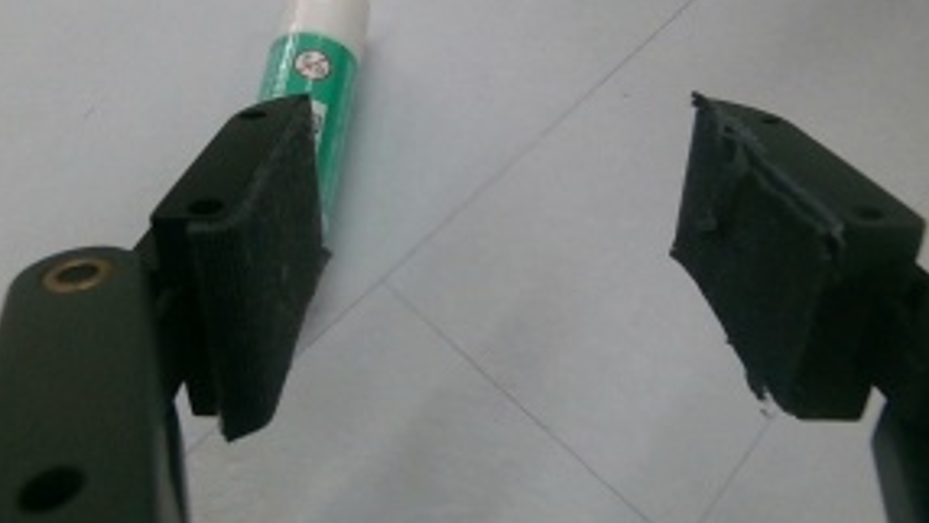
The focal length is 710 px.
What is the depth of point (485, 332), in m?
0.174
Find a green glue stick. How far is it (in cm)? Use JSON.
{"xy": [319, 47], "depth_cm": 18.8}
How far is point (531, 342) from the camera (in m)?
0.173
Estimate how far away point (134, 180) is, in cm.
19.3
